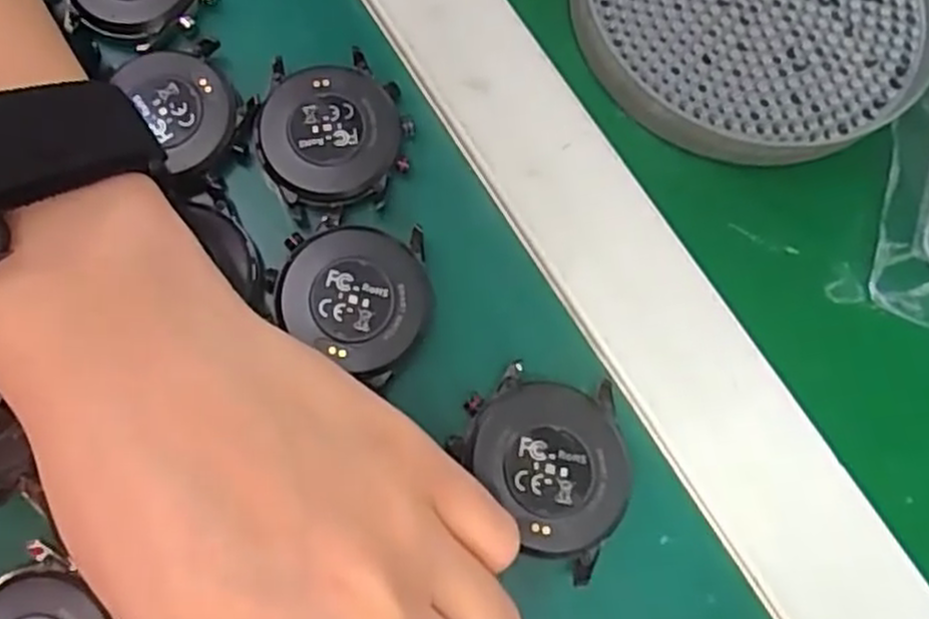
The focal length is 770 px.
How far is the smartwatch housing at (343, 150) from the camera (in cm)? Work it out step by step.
Endpoints: (333, 65), (333, 223)
Real span ≈ 4.8 cm
Span in the image = 223 - 65 = 158 px
Distance = focal length · real span / span in the image = 770 · 4.8 / 158 = 23.4 cm
